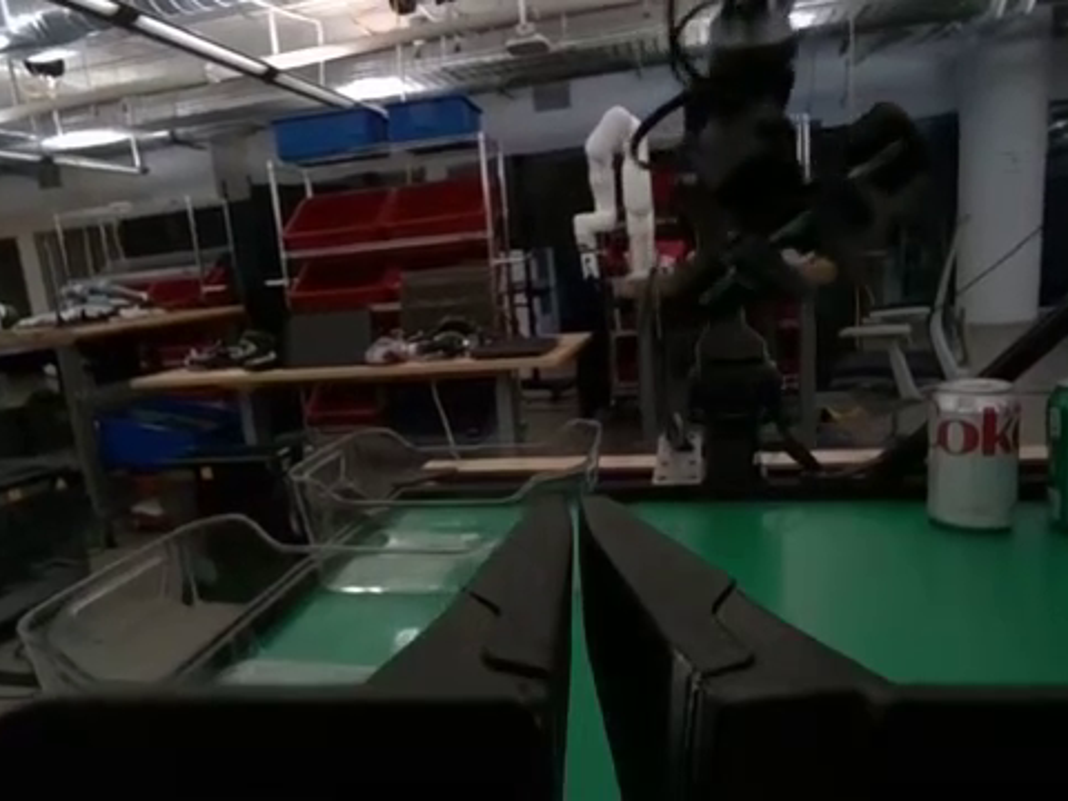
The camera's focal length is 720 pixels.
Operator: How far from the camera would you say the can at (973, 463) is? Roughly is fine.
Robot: The can at (973, 463) sits 59 centimeters from the camera.
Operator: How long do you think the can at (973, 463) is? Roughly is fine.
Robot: At full length, the can at (973, 463) measures close to 13 centimeters.
